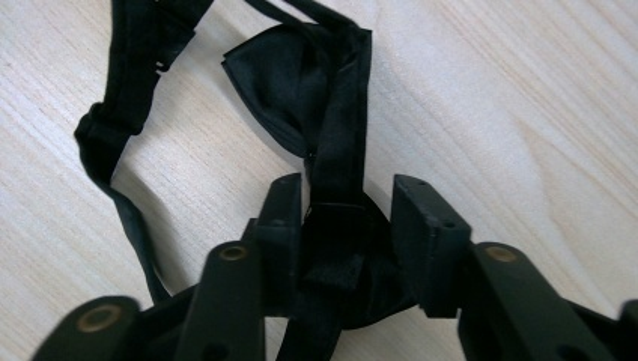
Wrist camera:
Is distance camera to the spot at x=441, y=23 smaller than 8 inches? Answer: yes
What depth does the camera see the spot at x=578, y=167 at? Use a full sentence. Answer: The camera sees the spot at x=578, y=167 at a depth of 4.8 inches.
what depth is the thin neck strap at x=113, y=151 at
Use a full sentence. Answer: In this image, the depth of the thin neck strap at x=113, y=151 is roughly 4.5 inches.
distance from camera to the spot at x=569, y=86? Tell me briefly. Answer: The depth at the spot at x=569, y=86 is 4.8 inches.
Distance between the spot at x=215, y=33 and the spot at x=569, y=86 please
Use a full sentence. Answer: As the crow flies, the spot at x=215, y=33 to the spot at x=569, y=86 is 5.2 inches.
